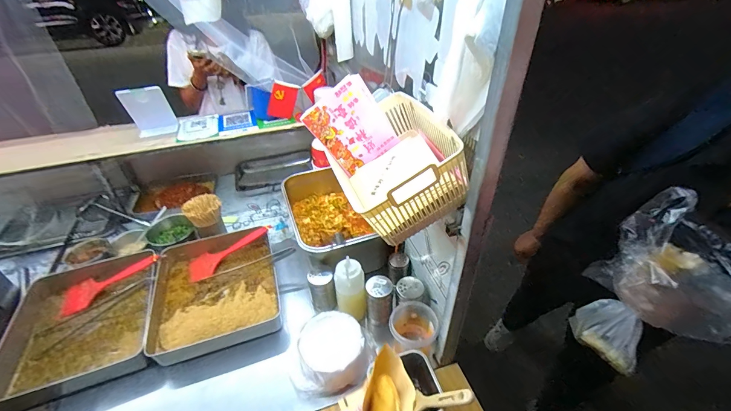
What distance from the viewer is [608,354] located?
0.639 metres

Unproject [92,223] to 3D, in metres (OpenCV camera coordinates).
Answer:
(-0.881, 0.058, 1.091)

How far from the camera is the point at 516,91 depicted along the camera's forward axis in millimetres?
365

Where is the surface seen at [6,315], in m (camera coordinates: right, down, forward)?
(-0.878, 0.270, 0.827)

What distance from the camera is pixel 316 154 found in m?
1.114

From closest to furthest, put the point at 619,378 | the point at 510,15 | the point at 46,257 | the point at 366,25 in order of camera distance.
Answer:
1. the point at 510,15
2. the point at 366,25
3. the point at 46,257
4. the point at 619,378

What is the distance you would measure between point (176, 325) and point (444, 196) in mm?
691

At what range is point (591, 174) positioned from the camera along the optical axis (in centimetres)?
78.7

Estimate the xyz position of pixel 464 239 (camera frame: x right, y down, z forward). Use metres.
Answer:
(0.146, 0.050, 0.499)

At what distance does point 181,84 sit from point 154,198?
0.566 metres

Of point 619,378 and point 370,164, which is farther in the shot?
point 619,378

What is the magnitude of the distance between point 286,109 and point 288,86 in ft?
0.245

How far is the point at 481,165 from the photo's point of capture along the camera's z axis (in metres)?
0.425

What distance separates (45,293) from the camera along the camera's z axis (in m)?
0.872

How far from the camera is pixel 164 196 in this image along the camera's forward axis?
46.76 inches

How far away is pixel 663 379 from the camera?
1.176m

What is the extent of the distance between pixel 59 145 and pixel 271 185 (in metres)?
0.608

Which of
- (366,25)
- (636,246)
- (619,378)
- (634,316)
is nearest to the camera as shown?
(636,246)

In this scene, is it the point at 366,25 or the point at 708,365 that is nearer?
the point at 366,25

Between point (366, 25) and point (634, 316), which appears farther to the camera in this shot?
point (366, 25)

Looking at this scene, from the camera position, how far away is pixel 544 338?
1513mm

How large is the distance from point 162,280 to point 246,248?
221 mm

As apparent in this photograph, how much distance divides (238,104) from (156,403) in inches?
46.23
